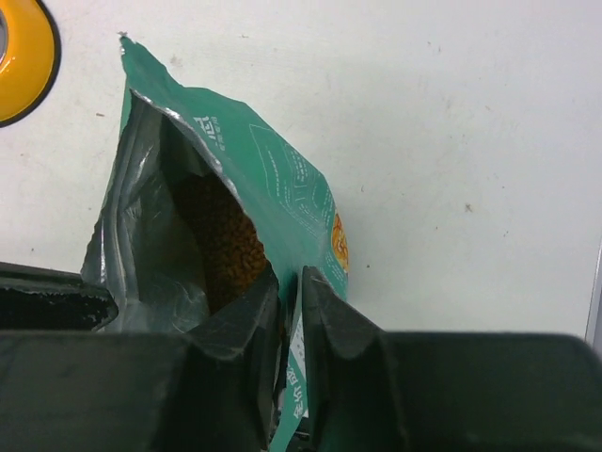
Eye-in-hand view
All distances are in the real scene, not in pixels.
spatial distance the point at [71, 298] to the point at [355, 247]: 400 mm.
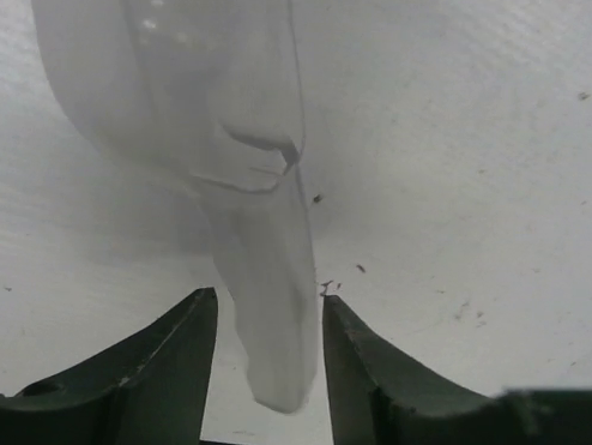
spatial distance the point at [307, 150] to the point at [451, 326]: 119 mm.
